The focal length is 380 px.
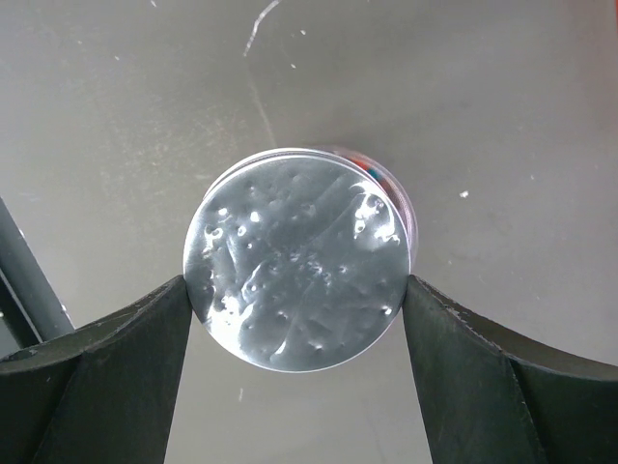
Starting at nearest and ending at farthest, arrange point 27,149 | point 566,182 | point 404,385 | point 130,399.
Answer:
point 130,399 < point 27,149 < point 566,182 < point 404,385

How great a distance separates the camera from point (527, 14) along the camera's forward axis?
0.811ft

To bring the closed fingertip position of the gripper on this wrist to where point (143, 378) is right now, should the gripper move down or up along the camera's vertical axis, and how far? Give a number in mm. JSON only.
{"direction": "down", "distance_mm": 18}

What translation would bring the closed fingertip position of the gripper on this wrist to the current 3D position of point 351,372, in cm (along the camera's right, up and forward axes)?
(3.7, -8.9, 15.1)

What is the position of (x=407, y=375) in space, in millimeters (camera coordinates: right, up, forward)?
(80, -113, 304)

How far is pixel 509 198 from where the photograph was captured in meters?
0.276

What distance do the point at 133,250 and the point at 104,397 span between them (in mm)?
202

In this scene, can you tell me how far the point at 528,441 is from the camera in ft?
0.222

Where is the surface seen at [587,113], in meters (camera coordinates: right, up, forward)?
(0.198, 0.086, 0.265)

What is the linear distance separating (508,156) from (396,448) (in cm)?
25.3

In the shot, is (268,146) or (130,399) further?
(268,146)

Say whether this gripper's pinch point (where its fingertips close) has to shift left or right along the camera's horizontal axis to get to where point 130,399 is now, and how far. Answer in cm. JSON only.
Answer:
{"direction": "left", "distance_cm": 4.0}

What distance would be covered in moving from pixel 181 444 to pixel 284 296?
9.42 inches

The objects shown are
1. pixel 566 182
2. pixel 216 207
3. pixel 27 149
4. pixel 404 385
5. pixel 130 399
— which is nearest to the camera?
pixel 130 399

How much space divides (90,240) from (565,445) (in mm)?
280

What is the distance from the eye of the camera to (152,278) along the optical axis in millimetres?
270

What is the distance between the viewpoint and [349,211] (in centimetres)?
13.3

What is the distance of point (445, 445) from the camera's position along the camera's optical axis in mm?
105

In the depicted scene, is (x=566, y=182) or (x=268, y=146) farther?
(x=566, y=182)

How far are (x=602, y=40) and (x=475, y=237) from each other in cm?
15.6

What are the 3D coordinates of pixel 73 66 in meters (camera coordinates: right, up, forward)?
(-0.148, 0.106, 0.235)

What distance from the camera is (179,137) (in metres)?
0.249

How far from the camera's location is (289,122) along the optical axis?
25.2cm

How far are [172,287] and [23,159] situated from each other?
0.196 meters

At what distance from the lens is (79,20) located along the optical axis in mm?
229

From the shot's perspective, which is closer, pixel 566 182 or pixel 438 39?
pixel 438 39

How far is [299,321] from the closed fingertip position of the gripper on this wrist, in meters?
0.014
